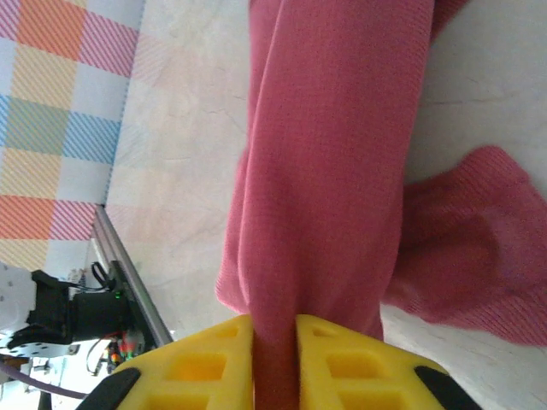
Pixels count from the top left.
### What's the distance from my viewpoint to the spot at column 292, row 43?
About 102 mm from the camera.

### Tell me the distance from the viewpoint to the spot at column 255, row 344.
The depth is 82 mm.

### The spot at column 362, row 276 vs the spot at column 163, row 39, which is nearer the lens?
The spot at column 362, row 276 is closer.

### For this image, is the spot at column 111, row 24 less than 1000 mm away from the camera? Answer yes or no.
yes

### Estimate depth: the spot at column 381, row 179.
Estimated at 106 mm.

